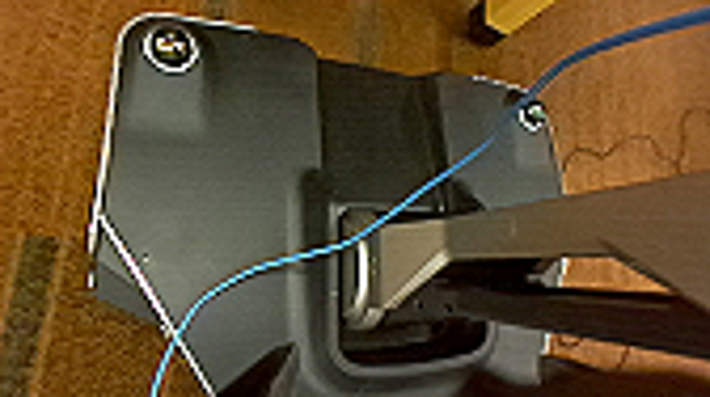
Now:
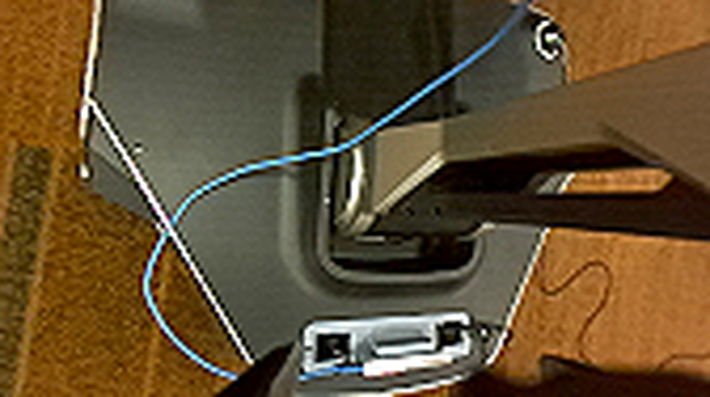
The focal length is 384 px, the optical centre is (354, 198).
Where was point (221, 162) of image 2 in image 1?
[228, 264]
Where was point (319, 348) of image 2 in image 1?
out of view
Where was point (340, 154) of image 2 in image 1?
[343, 251]
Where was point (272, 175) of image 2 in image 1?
[278, 273]
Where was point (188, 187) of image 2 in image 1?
[195, 293]
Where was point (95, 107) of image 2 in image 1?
[103, 221]
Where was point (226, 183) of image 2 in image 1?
[234, 285]
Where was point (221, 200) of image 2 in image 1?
[229, 302]
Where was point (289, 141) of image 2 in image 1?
[293, 236]
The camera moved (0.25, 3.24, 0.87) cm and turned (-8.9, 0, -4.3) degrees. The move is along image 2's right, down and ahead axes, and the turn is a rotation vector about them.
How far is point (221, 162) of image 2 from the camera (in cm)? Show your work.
In image 1: (228, 264)
Lens distortion: small
With the camera's turn undone = (228, 264) rotated by (8.9, 0, 4.3) degrees = (227, 194)
Disparity in y = 194 - 162 = 32 px
Pixels from centre = 194 - 198 = -4 px
Depth = (focal length * move down - pixels from centre * move ahead) / disparity = (384 * 3.24 - (-4) * 0.87) / 32 = (1244.16 - (-3.48)) / 32 = 1247.64 / 32 = 39.0 cm
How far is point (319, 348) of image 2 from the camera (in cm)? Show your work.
In image 1: out of view, so can't triangulate
Estimated depth ≈ 40.4 cm
